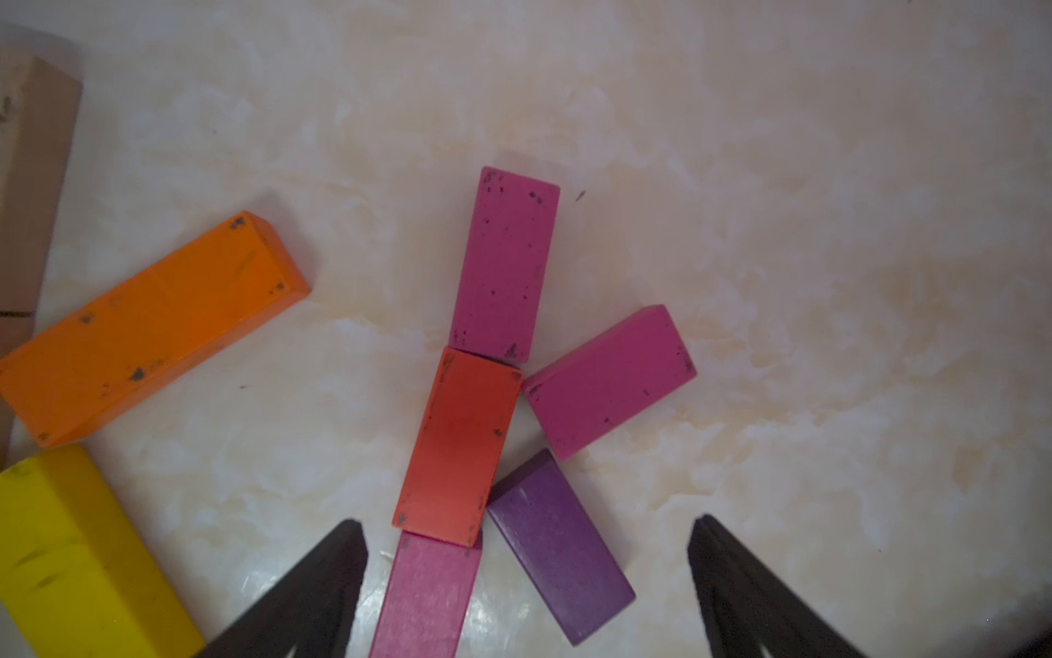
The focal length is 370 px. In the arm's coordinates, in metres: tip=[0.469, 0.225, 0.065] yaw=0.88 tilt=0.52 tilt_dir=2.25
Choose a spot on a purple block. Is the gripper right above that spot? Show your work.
Purple block: pixel (538, 515)
Where the gripper would land: (511, 486)
Gap right in the image ≈ 0.010 m
Gap up in the image ≈ -0.010 m
Image right, in the arm's axes = (cos(yaw), sin(yaw)) = (cos(0.88), sin(0.88)) = (0.637, 0.771)
Image up, in the arm's axes = (-sin(yaw), cos(yaw)) = (-0.771, 0.637)
Move = gap right × image right + gap up × image up = 0.010 × (0.637, 0.771) + (-0.010) × (-0.771, 0.637) = (0.014, 0.001) m
Goal = tip + move = (0.469, 0.225) + (0.014, 0.001) = (0.483, 0.226) m
Distance to move = √(0.014² + 0.001²) = 0.014 m
Lined up (within 0.02 m)? 0.014 < 0.02, so yes
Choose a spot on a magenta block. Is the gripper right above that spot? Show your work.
Magenta block: pixel (516, 202)
Where the gripper would land: (511, 486)
Gap right in the image ≈ 0.000 m
Gap up in the image ≈ 0.094 m
Image right, in the arm's axes = (cos(yaw), sin(yaw)) = (cos(0.88), sin(0.88)) = (0.637, 0.771)
Image up, in the arm's axes = (-sin(yaw), cos(yaw)) = (-0.771, 0.637)
Move = gap right × image right + gap up × image up = 0.000 × (0.637, 0.771) + 0.094 × (-0.771, 0.637) = (-0.072, 0.060) m
Goal = tip + move = (0.469, 0.225) + (-0.072, 0.060) = (0.397, 0.285) m
Distance to move = √((-0.072)² + 0.060²) = 0.094 m
Lined up (within 0.02 m)? 0.094 ≥ 0.02, so no
